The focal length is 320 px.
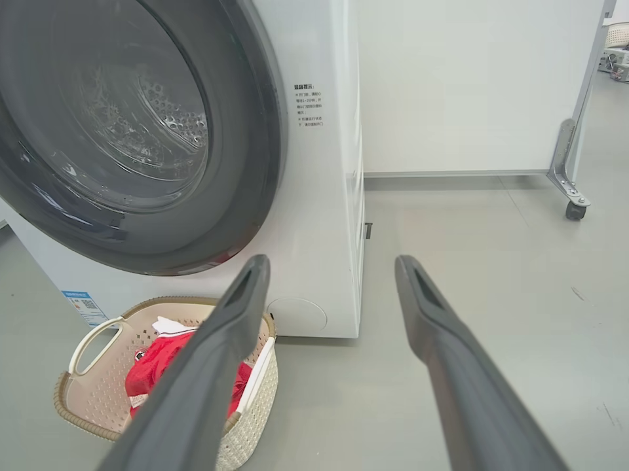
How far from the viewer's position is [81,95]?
1.461 ft

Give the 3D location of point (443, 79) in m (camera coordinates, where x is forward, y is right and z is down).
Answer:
(0.887, 0.350, -0.423)

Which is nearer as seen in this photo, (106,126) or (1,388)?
(106,126)

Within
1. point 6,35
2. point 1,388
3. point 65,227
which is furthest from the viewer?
point 1,388

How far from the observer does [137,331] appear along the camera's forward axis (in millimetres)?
559

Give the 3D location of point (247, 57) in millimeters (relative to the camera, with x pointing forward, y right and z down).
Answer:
(339, -68, -181)

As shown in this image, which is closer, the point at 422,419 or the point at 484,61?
the point at 422,419

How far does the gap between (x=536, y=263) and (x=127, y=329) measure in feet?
2.887

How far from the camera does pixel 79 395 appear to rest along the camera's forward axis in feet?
1.455

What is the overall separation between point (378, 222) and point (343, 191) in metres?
0.581

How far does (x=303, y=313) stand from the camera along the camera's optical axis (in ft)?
1.856

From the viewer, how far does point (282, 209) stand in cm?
45.1

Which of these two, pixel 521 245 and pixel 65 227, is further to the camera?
pixel 521 245

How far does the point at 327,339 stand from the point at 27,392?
1.997 ft

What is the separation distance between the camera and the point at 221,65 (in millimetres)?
350

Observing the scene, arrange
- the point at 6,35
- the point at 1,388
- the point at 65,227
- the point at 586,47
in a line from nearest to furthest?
the point at 6,35 → the point at 65,227 → the point at 1,388 → the point at 586,47

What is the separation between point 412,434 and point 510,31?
944 millimetres

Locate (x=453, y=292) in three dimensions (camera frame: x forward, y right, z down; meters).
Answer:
(0.696, 0.307, 0.127)

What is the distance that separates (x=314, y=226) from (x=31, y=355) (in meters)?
0.727

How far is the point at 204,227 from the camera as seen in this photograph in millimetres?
442

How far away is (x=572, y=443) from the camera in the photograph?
1.357 feet

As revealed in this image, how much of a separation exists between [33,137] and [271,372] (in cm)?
49.6

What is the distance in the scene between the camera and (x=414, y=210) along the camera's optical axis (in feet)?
3.331
